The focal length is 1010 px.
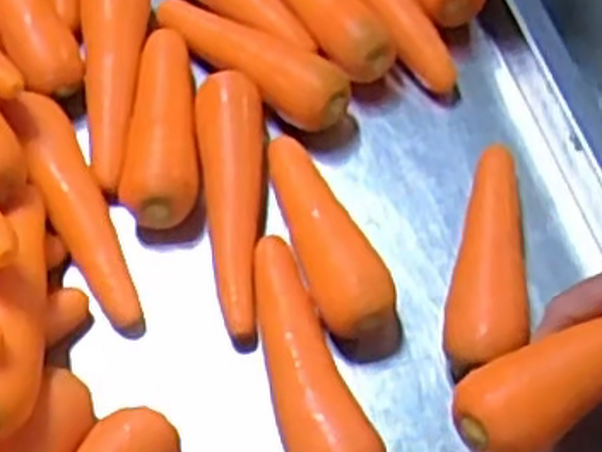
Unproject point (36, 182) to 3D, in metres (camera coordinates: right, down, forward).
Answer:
(-0.162, -0.027, 0.611)

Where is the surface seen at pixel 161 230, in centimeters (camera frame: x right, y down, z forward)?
(-8.8, 0.3, 63.0)

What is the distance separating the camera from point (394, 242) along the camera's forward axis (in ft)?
2.10

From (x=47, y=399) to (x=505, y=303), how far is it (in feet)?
0.85

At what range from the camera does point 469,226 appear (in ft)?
2.09

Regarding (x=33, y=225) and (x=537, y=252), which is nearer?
(x=33, y=225)

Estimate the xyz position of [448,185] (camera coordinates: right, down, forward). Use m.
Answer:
(0.096, -0.026, 0.667)

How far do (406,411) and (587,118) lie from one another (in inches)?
49.12

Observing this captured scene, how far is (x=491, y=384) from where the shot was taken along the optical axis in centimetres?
49.1

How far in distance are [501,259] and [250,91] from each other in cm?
19.4

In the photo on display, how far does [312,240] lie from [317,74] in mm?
133

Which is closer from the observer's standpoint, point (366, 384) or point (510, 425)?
point (510, 425)

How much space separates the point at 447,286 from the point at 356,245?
78 mm

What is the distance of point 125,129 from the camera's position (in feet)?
2.17

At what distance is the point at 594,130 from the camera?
172.3cm

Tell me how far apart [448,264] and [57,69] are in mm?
288

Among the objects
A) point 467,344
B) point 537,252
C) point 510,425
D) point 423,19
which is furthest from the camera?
point 423,19

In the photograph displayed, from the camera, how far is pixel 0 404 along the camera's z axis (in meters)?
0.50

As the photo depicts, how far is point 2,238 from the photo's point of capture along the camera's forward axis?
501 millimetres

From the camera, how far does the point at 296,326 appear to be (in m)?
0.57

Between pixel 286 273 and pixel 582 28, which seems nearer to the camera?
pixel 286 273

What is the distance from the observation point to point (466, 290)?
602mm

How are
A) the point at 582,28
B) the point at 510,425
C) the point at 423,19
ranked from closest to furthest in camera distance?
the point at 510,425
the point at 423,19
the point at 582,28
